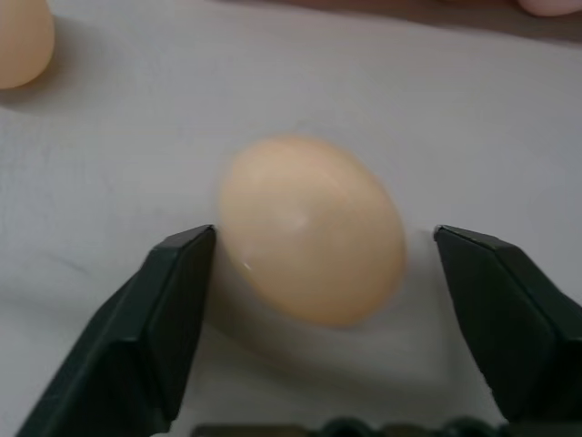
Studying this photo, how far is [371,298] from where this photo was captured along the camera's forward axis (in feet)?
0.274

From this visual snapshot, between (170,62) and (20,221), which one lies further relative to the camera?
(170,62)

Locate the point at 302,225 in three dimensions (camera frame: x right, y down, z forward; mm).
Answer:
(3, 1, 81)

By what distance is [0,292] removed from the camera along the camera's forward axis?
9.3 centimetres

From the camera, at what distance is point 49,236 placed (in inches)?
3.98

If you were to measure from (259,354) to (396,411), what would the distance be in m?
0.036

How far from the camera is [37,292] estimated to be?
0.094m

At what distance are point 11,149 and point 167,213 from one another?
0.186 ft

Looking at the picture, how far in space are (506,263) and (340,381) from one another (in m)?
0.048

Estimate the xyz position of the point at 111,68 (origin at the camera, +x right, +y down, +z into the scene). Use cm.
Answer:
(-6.5, -5.5, 12.9)

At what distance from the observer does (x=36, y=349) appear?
0.287ft

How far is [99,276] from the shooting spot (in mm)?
97

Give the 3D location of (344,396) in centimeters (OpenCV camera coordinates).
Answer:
(1.3, 4.4, 8.8)

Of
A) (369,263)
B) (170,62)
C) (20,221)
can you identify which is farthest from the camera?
(170,62)

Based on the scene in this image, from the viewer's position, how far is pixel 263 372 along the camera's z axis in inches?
3.51

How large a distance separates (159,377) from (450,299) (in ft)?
0.254

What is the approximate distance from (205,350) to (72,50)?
0.392 feet

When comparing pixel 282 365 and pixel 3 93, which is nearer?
pixel 282 365

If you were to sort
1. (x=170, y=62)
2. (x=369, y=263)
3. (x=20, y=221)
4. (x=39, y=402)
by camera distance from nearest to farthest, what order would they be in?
(x=39, y=402) < (x=369, y=263) < (x=20, y=221) < (x=170, y=62)

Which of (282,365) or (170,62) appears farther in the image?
(170,62)

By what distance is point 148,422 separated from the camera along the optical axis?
66 mm

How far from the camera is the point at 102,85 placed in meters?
0.126
